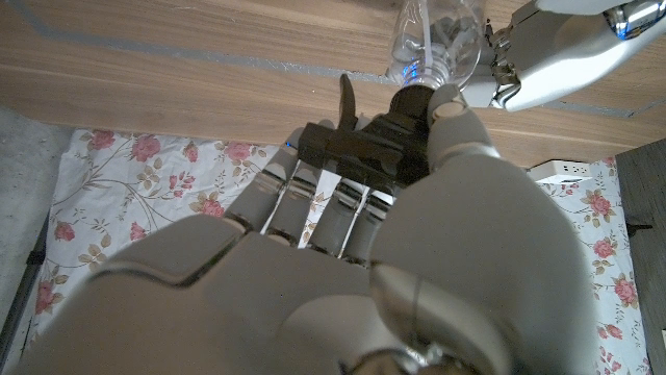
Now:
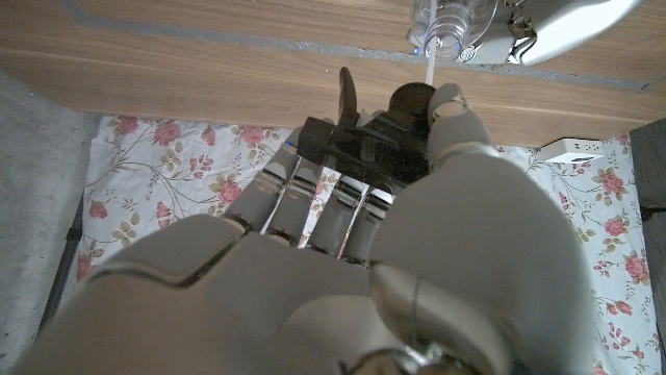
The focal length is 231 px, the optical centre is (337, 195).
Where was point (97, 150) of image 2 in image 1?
[67, 166]
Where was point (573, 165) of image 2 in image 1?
[562, 185]
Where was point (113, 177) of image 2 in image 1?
[84, 195]
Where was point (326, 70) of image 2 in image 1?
[313, 91]
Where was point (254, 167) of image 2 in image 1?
[238, 185]
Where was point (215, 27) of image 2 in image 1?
[194, 45]
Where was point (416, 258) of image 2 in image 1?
on the gripper
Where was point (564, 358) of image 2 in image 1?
on the gripper
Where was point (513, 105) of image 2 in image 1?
[503, 129]
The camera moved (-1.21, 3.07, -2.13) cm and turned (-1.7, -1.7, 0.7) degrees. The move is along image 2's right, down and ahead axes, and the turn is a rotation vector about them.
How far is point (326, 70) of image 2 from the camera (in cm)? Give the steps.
In image 1: (313, 91)
Lens distortion: small, but non-square pixels can throw off triangulation
Depth: about 43.0 cm
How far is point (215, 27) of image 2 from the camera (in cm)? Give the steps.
In image 1: (194, 45)
Lens distortion: small, but non-square pixels can throw off triangulation
Depth: about 34.9 cm
